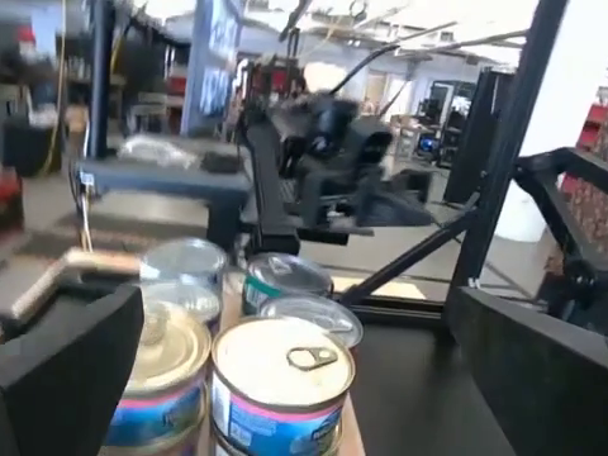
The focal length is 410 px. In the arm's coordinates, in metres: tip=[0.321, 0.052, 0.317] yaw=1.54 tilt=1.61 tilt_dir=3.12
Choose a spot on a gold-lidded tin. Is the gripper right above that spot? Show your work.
Gold-lidded tin: at (161, 404)
Where the gripper would land: below the picture
Offset right in the picture ≈ -0.051 m
Offset up in the picture ≈ 0.083 m
Picture right, in the arm's axes = (cos(yaw), sin(yaw)) = (cos(1.54), sin(1.54)) = (0.031, 1.000)
Picture up, in the arm's axes = (-sin(yaw), cos(yaw)) = (-1.000, 0.031)
Move = offset right × picture right + offset up × picture up = -0.051 × (0.031, 1.000) + 0.083 × (-1.000, 0.031) = (-0.085, -0.048) m
Goal = tip + move = (0.321, 0.052) + (-0.085, -0.048) = (0.236, 0.004) m
Distance to move = √((-0.085)² + (-0.048)²) = 0.098 m
Lined up (within 0.02 m)? 0.098 ≥ 0.02, so no
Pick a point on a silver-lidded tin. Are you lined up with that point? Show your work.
Silver-lidded tin: at (310, 308)
Where the gripper would land: below the picture
Offset right in the picture ≈ 0.045 m
Offset up in the picture ≈ 0.214 m
Picture right, in the arm's axes = (cos(yaw), sin(yaw)) = (cos(1.54), sin(1.54)) = (0.031, 1.000)
Picture up, in the arm's axes = (-sin(yaw), cos(yaw)) = (-1.000, 0.031)
Move = offset right × picture right + offset up × picture up = 0.045 × (0.031, 1.000) + 0.214 × (-1.000, 0.031) = (-0.213, 0.052) m
Goal = tip + move = (0.321, 0.052) + (-0.213, 0.052) = (0.108, 0.104) m
Distance to move = √((-0.213)² + 0.052²) = 0.219 m
Lined up (within 0.02 m)? 0.219 ≥ 0.02, so no
